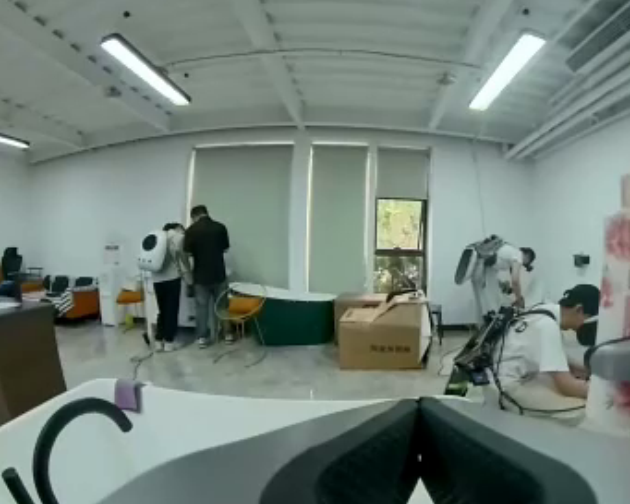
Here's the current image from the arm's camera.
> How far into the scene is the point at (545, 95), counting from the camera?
In camera coordinates, the point at (545, 95) has a depth of 199.8 centimetres.
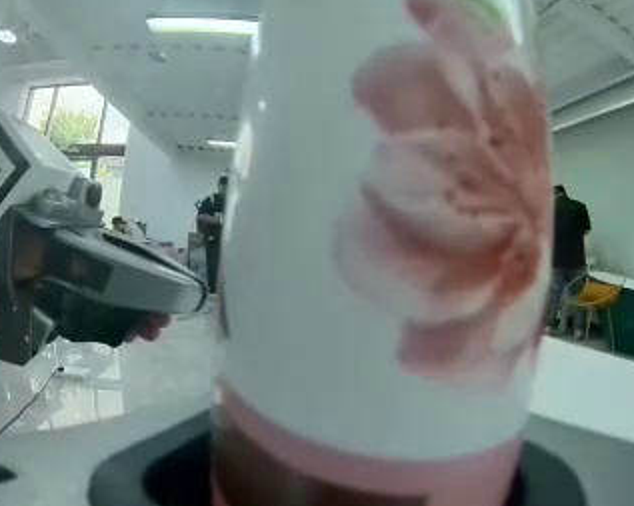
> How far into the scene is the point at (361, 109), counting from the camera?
In camera coordinates, the point at (361, 109) has a depth of 8.5 centimetres.
